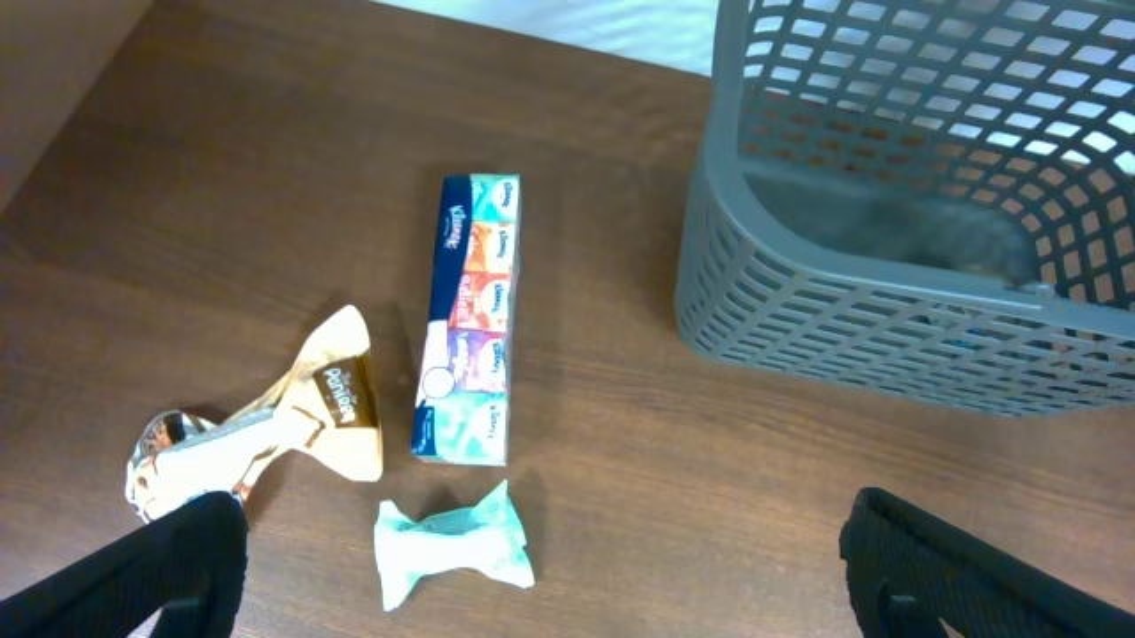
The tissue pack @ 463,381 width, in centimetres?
6.9 cm
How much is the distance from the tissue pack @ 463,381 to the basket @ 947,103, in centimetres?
50.1 cm
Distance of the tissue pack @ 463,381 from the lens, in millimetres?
471 mm
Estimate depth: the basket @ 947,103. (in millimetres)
521 mm
